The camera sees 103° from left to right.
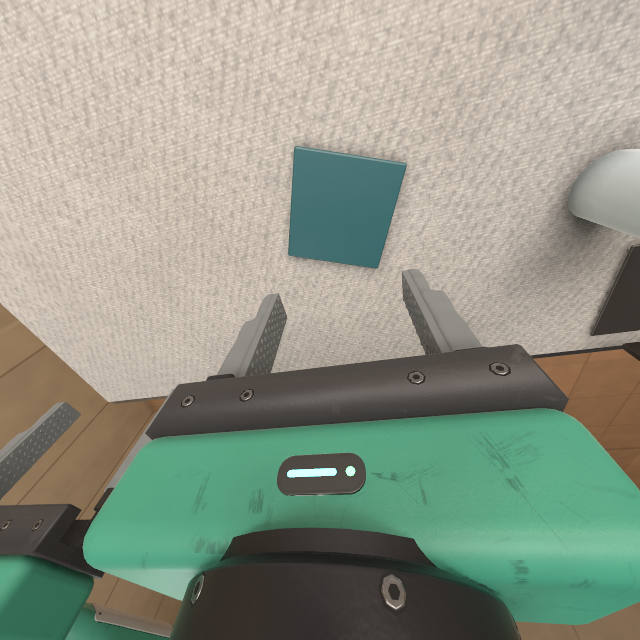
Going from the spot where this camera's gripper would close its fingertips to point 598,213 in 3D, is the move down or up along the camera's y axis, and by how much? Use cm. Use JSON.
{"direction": "up", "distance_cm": 9.7}

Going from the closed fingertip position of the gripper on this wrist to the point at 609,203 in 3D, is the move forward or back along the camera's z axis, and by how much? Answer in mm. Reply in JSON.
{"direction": "forward", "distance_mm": 87}

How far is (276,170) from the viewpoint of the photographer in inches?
11.95

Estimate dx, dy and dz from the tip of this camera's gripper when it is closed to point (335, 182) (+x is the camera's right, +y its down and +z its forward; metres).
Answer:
(0.005, -0.148, 0.136)

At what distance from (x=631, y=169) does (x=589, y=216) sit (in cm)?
5.2

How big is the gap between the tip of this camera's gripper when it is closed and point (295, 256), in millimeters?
212

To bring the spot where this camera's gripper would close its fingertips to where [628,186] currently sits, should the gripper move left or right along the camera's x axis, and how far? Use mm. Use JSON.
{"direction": "right", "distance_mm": 274}

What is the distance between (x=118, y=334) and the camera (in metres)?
0.474

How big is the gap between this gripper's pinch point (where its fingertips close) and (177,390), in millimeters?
106

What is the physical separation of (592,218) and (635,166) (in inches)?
2.13

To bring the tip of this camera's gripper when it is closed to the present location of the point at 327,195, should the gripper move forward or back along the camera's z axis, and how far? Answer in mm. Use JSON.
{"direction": "forward", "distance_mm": 145}

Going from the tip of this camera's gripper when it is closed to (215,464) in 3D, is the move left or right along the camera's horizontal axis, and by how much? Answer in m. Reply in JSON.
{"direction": "left", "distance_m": 0.038}

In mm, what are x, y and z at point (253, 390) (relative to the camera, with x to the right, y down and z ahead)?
(-21, 22, 79)

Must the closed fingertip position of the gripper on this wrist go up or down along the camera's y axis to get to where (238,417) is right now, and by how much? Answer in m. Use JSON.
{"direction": "down", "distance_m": 0.044}

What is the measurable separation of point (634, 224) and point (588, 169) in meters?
0.089

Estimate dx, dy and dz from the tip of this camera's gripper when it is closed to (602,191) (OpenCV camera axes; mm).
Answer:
(275, -115, 94)

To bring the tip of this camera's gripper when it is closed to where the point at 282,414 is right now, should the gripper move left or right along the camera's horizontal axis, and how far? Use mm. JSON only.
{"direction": "left", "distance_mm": 23}

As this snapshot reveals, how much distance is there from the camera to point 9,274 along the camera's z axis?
413mm

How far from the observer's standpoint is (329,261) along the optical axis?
0.357 meters

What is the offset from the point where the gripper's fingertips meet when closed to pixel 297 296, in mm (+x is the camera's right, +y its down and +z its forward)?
(-49, -22, 239)
